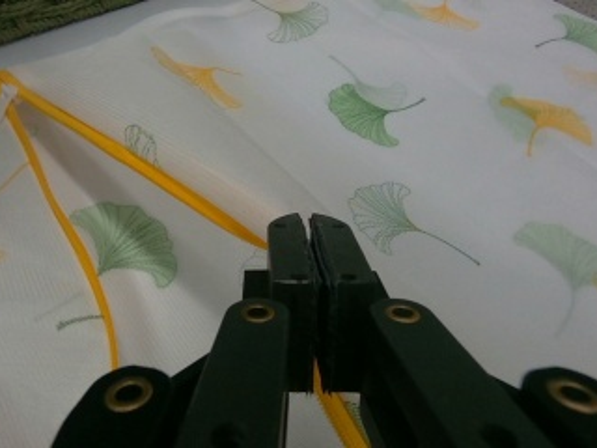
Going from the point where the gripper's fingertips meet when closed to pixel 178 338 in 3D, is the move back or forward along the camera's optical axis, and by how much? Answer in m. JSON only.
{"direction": "forward", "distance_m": 0.029}

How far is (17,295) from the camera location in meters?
0.141

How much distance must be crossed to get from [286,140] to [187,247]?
0.258ft

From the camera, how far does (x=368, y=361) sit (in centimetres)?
7.6

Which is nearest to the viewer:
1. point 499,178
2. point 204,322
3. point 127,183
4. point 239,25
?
point 204,322

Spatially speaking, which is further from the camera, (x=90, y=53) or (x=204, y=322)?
(x=90, y=53)

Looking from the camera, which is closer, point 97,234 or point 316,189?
point 97,234

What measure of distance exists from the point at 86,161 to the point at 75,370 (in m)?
0.097

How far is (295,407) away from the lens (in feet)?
0.383

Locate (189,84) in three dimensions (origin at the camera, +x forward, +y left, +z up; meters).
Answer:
(0.222, 0.061, 0.078)

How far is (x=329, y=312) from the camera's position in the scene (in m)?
0.078

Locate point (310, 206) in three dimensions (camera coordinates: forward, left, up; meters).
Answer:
(0.184, -0.005, 0.008)

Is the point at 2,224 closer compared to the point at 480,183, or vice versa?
the point at 2,224

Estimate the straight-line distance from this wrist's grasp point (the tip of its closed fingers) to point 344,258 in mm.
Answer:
30

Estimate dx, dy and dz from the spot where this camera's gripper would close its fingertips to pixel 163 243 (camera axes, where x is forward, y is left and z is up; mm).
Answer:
(51, 56, -2)

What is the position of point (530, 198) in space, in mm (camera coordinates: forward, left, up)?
(208, -114, 12)

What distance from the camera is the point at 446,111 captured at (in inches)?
9.51

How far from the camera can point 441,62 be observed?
27.1cm

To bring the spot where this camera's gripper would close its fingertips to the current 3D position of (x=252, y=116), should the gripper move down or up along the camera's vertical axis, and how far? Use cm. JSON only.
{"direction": "up", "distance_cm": 6.4}

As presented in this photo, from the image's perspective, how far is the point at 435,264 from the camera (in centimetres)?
17.7

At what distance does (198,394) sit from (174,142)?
158 mm

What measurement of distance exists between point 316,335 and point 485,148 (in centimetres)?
18.5

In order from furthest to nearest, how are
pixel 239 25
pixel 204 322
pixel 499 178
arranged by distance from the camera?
pixel 239 25 → pixel 499 178 → pixel 204 322

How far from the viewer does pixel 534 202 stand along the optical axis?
0.207 meters

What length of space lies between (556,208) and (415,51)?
0.136 metres

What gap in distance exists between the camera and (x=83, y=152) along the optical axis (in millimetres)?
184

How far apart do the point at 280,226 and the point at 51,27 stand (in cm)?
24.0
